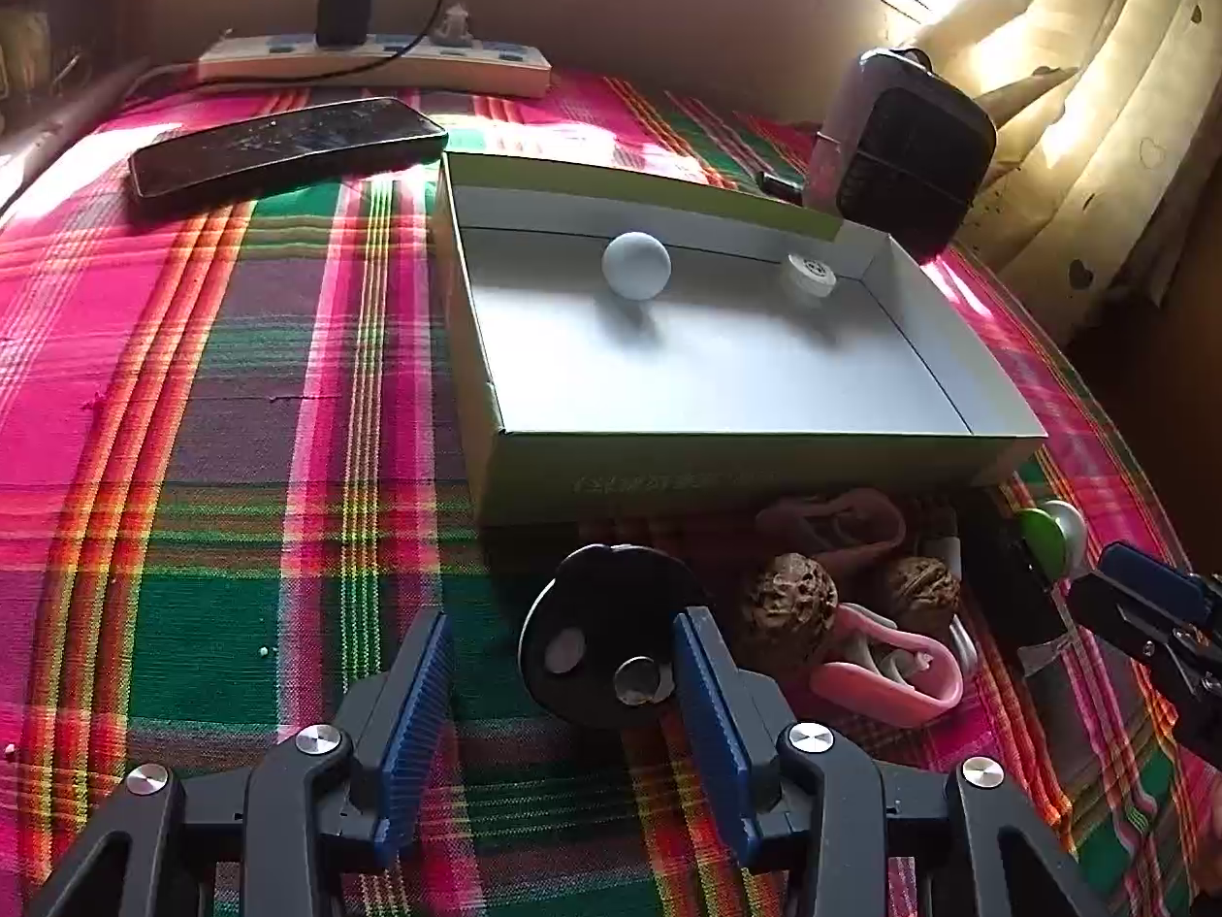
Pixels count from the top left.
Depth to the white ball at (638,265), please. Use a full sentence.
The depth of the white ball at (638,265) is 21 centimeters.
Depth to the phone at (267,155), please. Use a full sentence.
The depth of the phone at (267,155) is 23 centimeters.
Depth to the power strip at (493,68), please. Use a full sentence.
The depth of the power strip at (493,68) is 35 centimeters.
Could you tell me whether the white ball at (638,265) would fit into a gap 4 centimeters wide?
Yes
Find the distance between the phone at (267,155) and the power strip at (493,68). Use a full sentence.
The actual distance between the phone at (267,155) and the power strip at (493,68) is close to 20 centimeters.
